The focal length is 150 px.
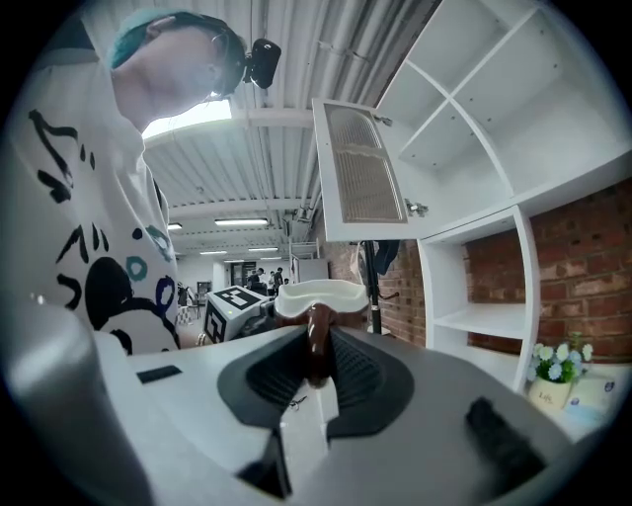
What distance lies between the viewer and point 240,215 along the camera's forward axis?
11.698 ft

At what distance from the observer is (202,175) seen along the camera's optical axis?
206.6 cm

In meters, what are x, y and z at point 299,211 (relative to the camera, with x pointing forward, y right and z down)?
(3.096, -0.377, -0.837)

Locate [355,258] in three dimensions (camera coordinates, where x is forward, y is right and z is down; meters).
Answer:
(0.847, 0.224, 0.042)

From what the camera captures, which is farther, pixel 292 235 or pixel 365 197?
pixel 292 235

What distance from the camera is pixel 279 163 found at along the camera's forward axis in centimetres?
216.5

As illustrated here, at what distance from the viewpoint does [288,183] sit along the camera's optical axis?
8.884 feet

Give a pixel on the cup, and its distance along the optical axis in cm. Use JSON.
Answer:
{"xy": [318, 295], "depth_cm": 11.7}

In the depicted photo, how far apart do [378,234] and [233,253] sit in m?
4.71

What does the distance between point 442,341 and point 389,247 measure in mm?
449

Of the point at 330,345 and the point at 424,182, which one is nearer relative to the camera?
the point at 330,345

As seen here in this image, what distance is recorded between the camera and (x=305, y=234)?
164.06 inches

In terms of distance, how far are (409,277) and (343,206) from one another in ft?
2.40

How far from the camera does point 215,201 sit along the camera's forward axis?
9.617ft

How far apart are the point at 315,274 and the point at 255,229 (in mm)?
2466

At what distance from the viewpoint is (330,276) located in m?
2.57

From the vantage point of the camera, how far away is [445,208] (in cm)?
46.0
